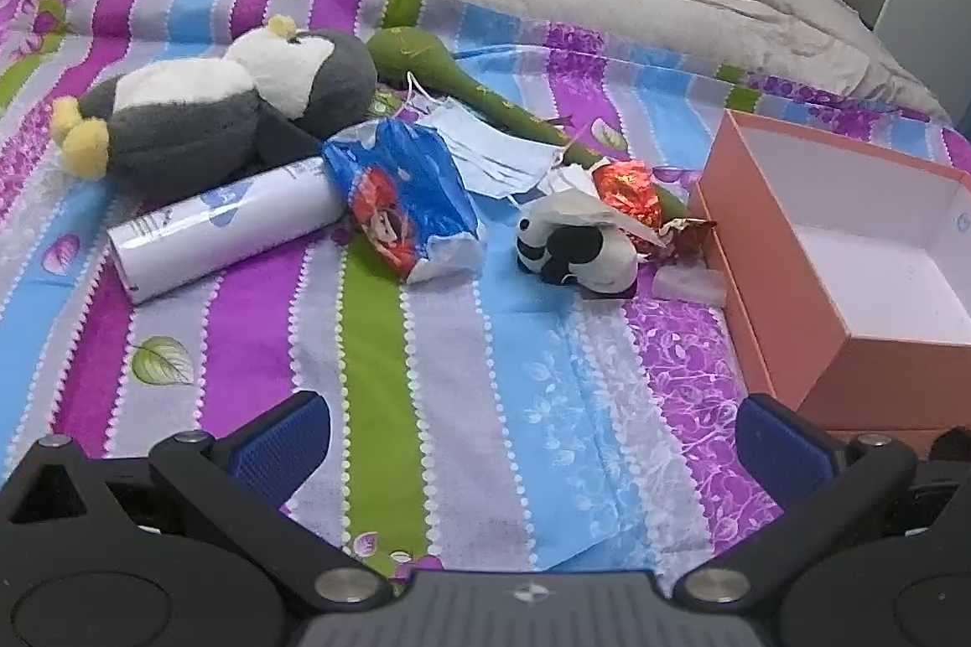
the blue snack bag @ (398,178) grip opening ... 3.6 inches
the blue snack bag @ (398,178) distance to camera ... 20.0 inches
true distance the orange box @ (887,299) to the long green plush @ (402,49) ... 24.5 inches
